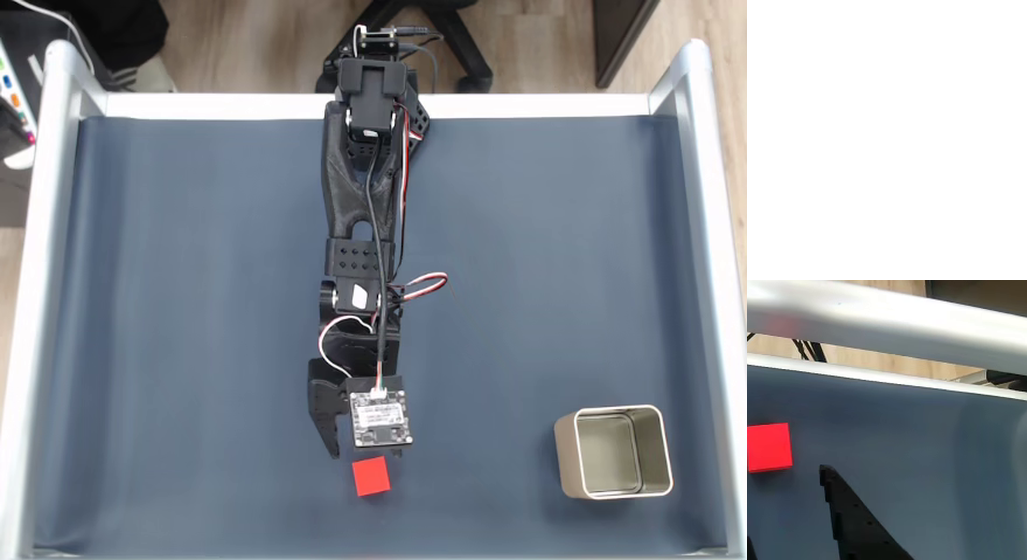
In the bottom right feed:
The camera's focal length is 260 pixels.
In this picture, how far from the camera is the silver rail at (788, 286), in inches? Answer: About 4.3 in
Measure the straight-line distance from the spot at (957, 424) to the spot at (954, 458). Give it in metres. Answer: About 0.031 m
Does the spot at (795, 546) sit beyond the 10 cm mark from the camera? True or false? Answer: True
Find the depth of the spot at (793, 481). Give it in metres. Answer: About 0.188 m
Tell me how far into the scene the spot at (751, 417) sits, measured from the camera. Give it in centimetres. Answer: About 18.2 cm
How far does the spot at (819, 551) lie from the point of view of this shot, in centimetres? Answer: About 18.7 cm
